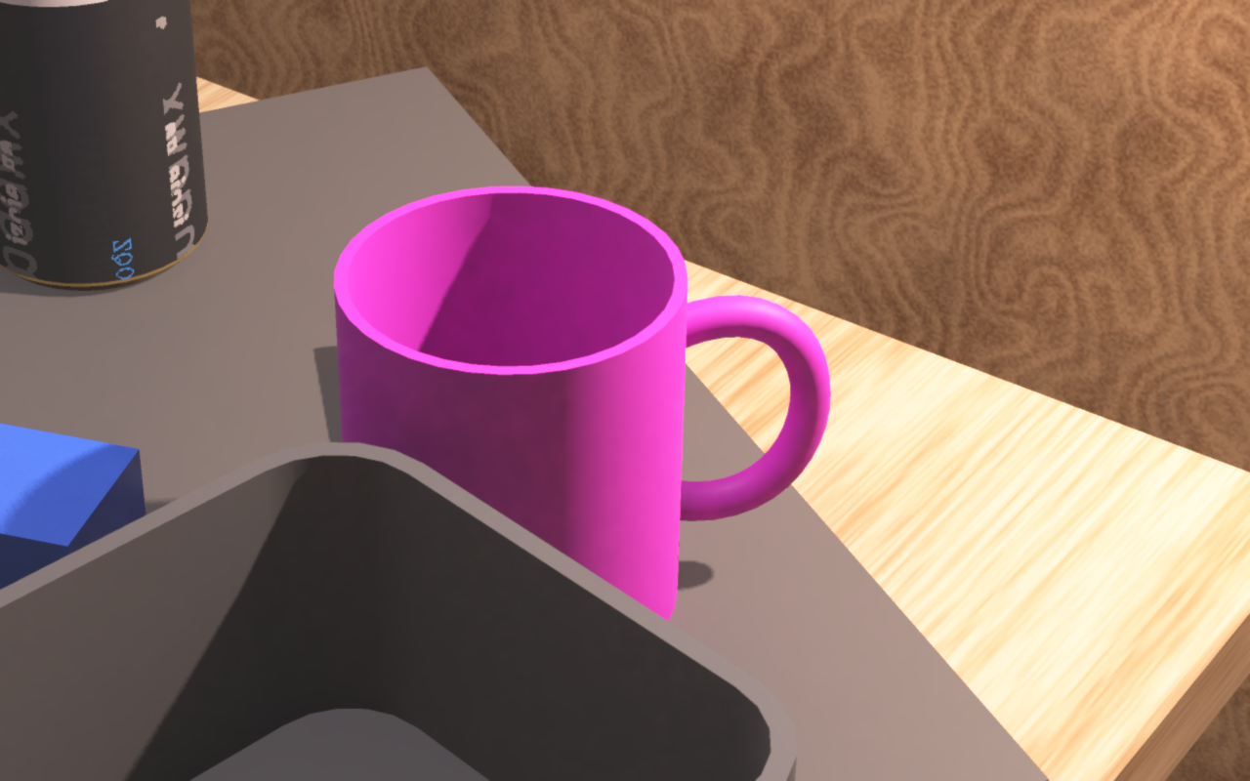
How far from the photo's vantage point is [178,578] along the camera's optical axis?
1.909 feet

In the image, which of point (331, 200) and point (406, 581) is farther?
point (331, 200)

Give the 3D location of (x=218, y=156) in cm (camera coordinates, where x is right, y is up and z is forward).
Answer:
(-12.7, 7.3, 85.1)

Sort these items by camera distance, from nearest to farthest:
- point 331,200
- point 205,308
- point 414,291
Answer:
point 414,291, point 205,308, point 331,200

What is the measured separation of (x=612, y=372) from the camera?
1.973 feet

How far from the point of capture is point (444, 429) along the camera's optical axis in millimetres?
604

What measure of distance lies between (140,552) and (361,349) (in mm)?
72

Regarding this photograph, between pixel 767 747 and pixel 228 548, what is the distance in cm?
13.4

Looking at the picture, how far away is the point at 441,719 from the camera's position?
619 millimetres

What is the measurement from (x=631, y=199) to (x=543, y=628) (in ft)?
1.95

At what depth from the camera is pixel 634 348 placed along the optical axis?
0.60 meters

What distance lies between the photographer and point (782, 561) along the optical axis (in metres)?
0.69

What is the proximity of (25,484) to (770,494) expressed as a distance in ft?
0.60

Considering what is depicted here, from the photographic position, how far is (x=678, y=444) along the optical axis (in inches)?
25.23

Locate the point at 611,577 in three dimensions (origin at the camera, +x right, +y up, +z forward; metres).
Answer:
(-0.003, -0.043, 0.634)

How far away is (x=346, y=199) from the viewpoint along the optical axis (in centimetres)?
83.0

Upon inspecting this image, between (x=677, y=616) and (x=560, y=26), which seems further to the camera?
(x=560, y=26)
